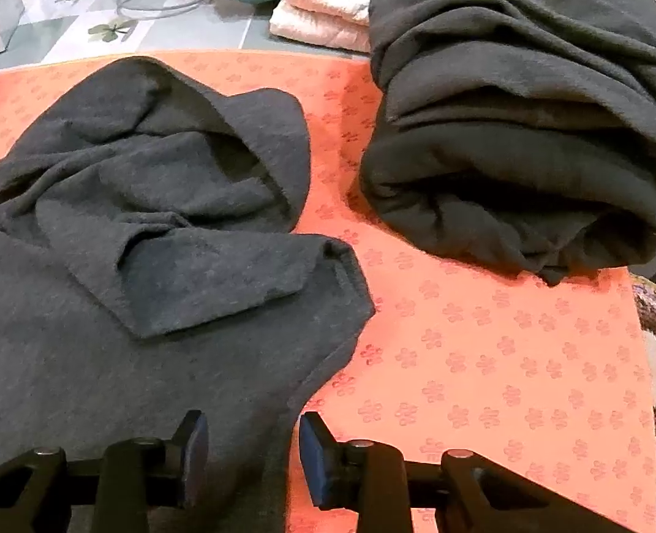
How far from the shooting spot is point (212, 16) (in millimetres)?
395

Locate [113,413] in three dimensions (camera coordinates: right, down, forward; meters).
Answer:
(-0.100, 0.068, 0.189)

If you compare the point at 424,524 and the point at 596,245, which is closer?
the point at 424,524

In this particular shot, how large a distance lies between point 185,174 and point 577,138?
20.9cm

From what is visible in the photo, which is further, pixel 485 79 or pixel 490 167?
pixel 490 167

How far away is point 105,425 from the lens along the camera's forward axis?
185mm

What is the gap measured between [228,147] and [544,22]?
0.601 ft

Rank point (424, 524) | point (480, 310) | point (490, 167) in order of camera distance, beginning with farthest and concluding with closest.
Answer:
point (480, 310) > point (490, 167) > point (424, 524)

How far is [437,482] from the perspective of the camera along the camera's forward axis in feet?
0.279

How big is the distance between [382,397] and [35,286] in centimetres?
19.6

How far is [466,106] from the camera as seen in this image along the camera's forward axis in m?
0.201

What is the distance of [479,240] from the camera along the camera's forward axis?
0.244 metres

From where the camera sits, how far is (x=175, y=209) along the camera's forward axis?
0.767ft

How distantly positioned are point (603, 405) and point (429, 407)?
11.5cm

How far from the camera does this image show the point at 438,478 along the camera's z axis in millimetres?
86

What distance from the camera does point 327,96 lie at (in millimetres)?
331

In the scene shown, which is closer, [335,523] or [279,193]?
[335,523]

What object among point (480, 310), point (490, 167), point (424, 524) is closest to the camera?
point (424, 524)

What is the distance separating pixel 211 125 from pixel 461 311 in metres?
0.173

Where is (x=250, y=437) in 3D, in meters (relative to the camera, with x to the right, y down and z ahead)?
(-0.033, 0.076, 0.192)

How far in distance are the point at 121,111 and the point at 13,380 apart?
18.1 cm

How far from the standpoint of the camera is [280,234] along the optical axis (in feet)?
0.724

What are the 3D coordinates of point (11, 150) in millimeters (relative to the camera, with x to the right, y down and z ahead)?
(-197, -81, 233)
